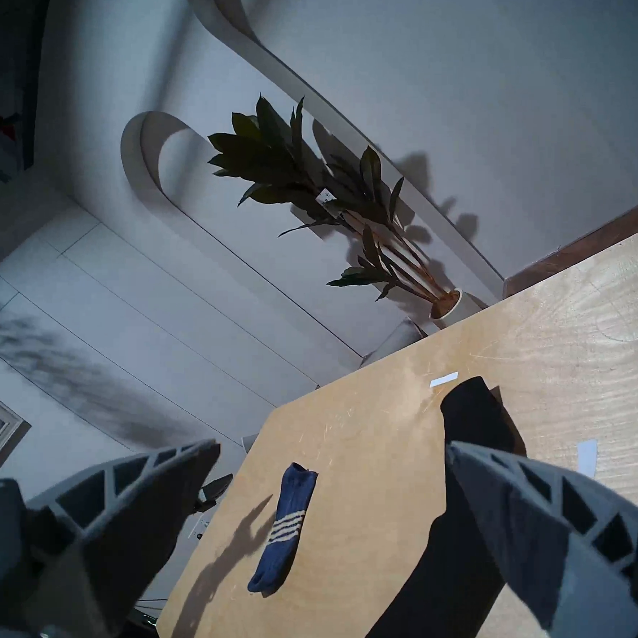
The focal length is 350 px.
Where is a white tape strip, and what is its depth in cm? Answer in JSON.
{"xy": [589, 446], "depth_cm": 23.4}
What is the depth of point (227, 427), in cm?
251.0
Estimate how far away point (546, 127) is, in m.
1.279
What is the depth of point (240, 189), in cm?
209.7
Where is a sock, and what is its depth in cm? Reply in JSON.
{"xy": [297, 483], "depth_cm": 55.1}
